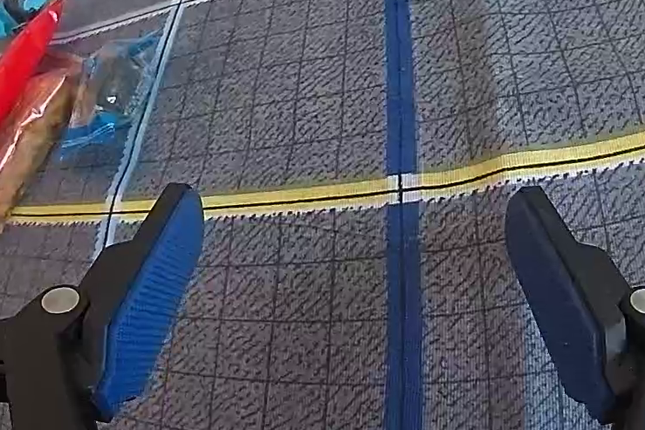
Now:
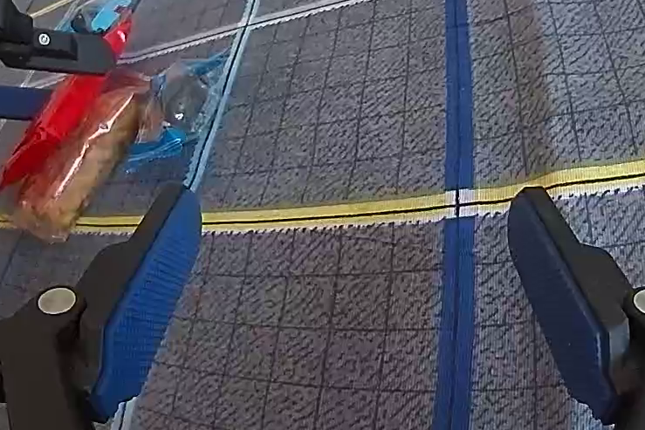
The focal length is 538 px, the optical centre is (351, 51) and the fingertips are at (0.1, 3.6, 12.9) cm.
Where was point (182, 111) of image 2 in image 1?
[114, 94]
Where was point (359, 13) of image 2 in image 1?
out of view
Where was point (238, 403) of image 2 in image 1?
[184, 400]
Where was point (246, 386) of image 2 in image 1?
[191, 382]
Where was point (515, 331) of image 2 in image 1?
[465, 320]
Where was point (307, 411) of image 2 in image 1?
[255, 407]
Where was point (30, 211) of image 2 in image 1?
out of view
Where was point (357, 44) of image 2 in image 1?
[293, 21]
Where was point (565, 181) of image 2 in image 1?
[512, 166]
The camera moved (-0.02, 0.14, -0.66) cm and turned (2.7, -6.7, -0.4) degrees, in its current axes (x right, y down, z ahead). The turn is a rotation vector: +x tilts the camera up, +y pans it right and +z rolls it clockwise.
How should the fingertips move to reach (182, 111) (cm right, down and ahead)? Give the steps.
In image 1: (114, 94)
Lens distortion: too large to triangulate
Depth: about 22.3 cm
Right of the camera: about -7.3 cm
Down from the camera: about 2.6 cm
From the fingertips = (right, down, depth) - fingertips = (-7.3, 2.6, 22.3) - (0.1, 3.6, 12.9) = (-7.4, -1.0, 9.4) cm
Between the fingers? no
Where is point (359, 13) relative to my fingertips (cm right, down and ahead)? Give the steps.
In image 1: out of view, so can't triangulate
Depth: about 23.0 cm
Right of the camera = (x - centre x) * depth / focal length = (359 - 351) * 23.0 / 538 = 0.3 cm
Down from the camera = (y - centre y) * depth / focal length = (13 - 51) * 23.0 / 538 = -1.6 cm
From the fingertips = (right, down, depth) - fingertips = (0.3, -1.6, 23.0) - (0.1, 3.6, 12.9) = (0.2, -5.2, 10.1) cm
Between the fingers? no
